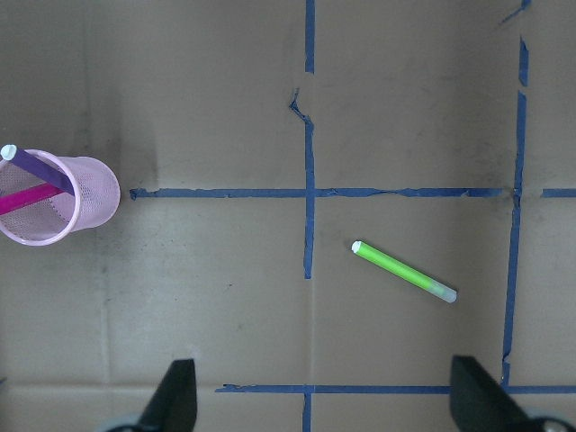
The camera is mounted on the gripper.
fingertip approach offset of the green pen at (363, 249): 0.32 metres.
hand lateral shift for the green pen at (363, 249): Right by 0.07 metres.
